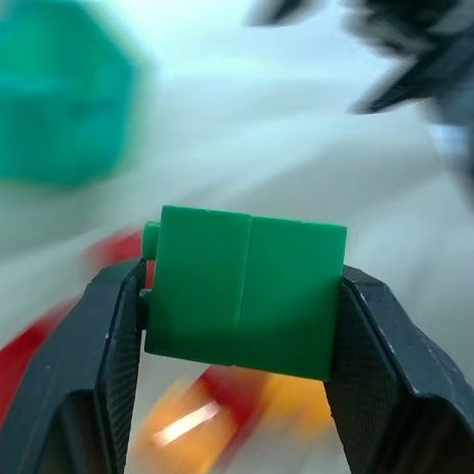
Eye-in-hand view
1. What would you say the width of the green block at <244, 292> is? Tell me briefly.
Maybe 3.9 cm.
